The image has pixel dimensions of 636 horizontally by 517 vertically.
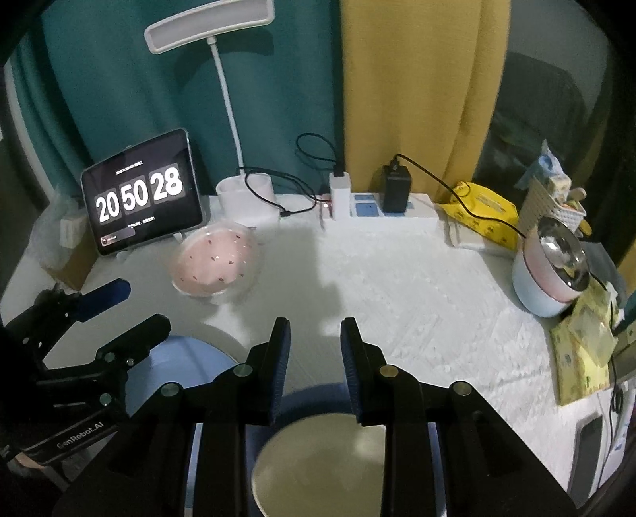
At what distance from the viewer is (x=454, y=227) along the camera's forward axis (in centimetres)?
34.0

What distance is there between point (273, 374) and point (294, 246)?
0.954 feet

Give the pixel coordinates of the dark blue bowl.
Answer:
(318, 449)

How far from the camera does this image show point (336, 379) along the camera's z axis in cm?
23.5

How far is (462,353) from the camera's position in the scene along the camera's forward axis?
23.3cm

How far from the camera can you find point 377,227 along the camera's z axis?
14.30 inches

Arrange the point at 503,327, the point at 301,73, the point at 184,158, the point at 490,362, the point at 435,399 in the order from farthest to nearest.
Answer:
the point at 184,158
the point at 301,73
the point at 503,327
the point at 490,362
the point at 435,399

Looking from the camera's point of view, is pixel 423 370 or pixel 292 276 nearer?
pixel 423 370

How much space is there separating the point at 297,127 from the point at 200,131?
0.535ft

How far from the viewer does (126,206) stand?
1.095 feet

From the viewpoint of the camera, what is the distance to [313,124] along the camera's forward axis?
34.5 cm

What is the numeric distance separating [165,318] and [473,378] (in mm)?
301

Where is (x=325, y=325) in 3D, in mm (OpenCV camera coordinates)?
(13, 76, 277)

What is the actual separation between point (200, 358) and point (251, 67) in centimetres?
37.0

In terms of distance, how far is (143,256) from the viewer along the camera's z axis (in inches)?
14.19

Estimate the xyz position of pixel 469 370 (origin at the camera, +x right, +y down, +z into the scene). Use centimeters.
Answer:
(17.7, 12.6, 21.8)

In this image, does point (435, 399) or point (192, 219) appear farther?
point (192, 219)

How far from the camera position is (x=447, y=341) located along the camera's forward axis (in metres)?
0.25
